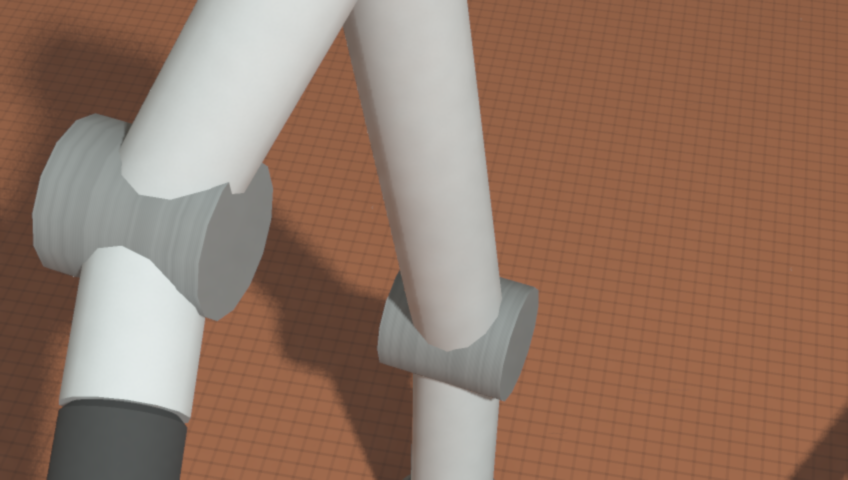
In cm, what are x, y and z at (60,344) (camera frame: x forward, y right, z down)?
(101.9, -23.6, 6.8)

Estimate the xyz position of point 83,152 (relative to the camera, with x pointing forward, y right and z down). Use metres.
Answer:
(0.535, -0.116, -0.030)

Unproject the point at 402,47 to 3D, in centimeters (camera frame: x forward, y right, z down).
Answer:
(53.6, -0.7, -6.6)

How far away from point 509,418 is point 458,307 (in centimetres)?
28.6

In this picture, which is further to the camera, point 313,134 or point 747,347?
point 313,134

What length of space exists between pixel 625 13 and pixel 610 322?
348 mm

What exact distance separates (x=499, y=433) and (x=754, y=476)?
0.157 meters

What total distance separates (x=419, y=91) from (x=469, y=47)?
0.026m

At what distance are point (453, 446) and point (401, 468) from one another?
151 millimetres

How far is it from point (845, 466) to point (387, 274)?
1.063 feet

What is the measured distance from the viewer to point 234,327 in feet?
3.387

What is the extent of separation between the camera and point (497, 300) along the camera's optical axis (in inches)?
28.98

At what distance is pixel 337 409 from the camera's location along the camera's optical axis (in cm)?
98.4

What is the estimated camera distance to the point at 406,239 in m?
0.662

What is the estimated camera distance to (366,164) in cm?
115.0

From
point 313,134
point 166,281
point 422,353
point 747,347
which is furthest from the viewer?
point 313,134

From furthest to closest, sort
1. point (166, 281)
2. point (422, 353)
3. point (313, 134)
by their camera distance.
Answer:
1. point (313, 134)
2. point (422, 353)
3. point (166, 281)

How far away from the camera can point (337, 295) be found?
1055 mm

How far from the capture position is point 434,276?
0.683 meters

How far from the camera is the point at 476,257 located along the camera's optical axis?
0.679 meters

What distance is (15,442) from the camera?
0.961 m

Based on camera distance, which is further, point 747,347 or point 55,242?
point 747,347
